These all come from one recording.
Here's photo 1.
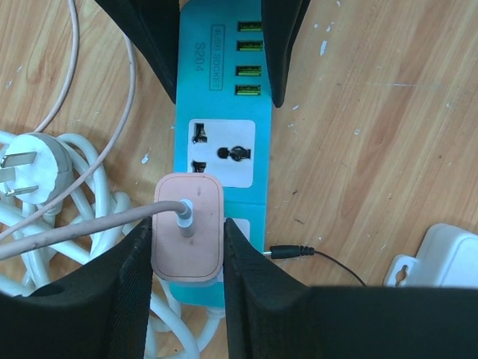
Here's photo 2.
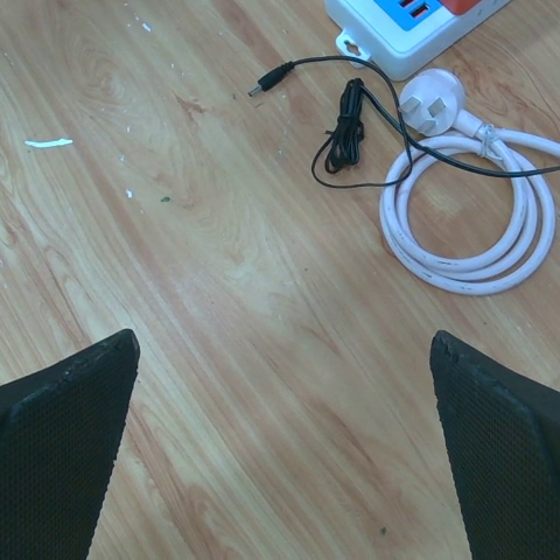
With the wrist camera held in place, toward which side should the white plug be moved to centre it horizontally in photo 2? left
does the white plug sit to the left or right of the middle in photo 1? left
